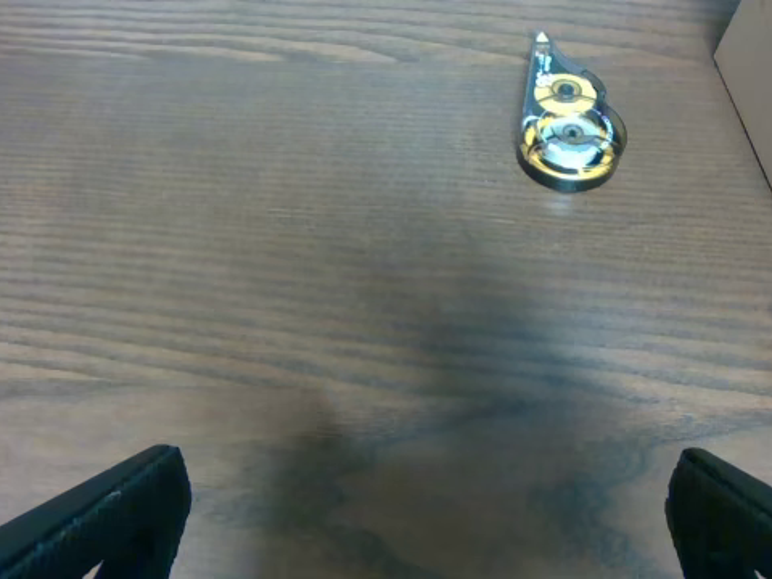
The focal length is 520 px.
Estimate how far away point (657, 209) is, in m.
0.224
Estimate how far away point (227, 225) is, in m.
0.225
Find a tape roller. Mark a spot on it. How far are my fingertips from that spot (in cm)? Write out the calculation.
Where the fingertips would meet: at (419, 475), depth ≈ 9.5 cm
Tape roller: at (571, 142), depth ≈ 22.7 cm
Forward = object depth - fingertip depth = 22.7 - 9.5 = 13.2 cm
Right of the fingertips ≈ 6.5 cm
Down from the fingertips ≈ -9.8 cm
Total distance = √(forward² + right² + down²) = √(13.2² + 6.5² + (-9.8)²) = 17.7 cm
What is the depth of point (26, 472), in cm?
17.6
